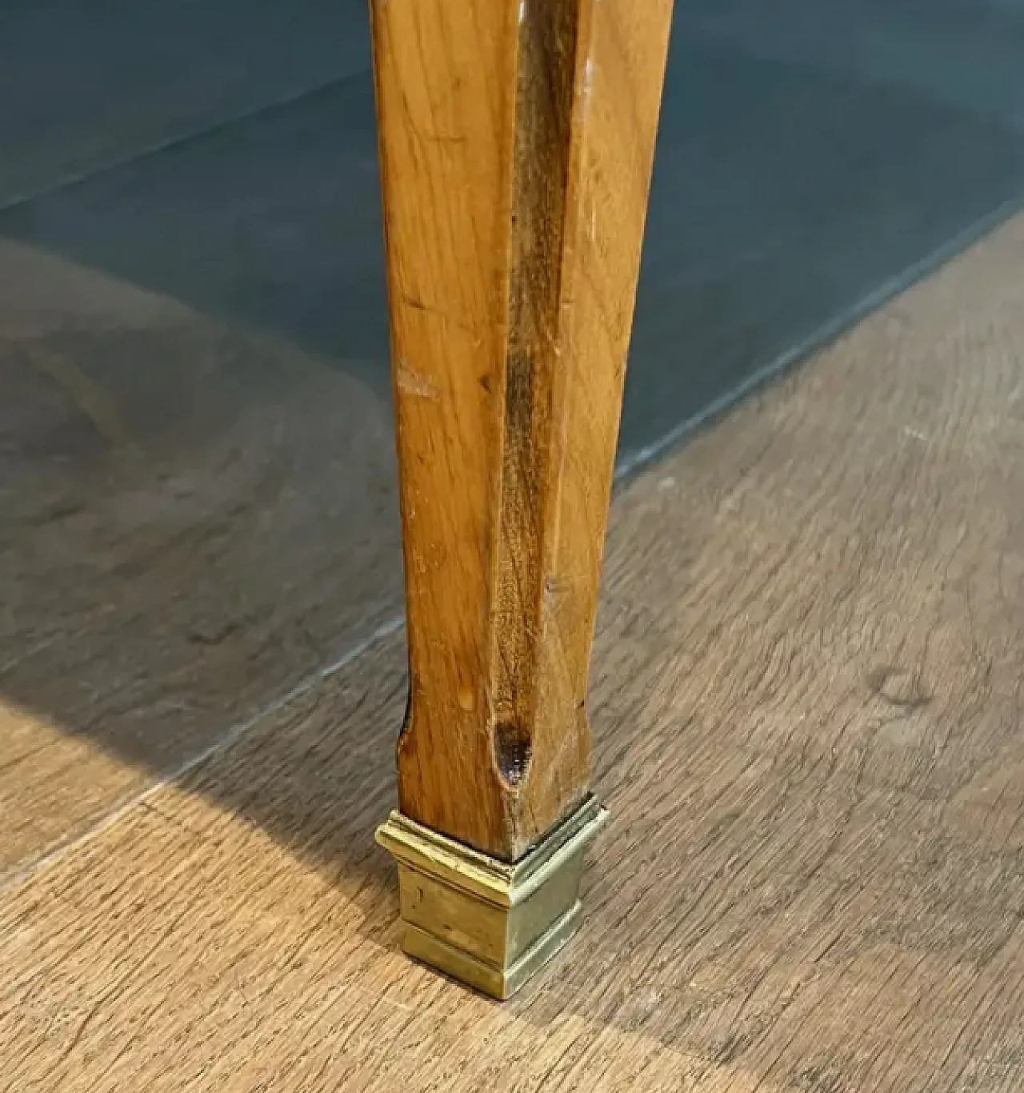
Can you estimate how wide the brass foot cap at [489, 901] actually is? Just about 33mm.
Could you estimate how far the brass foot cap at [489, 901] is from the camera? Close to 516mm.
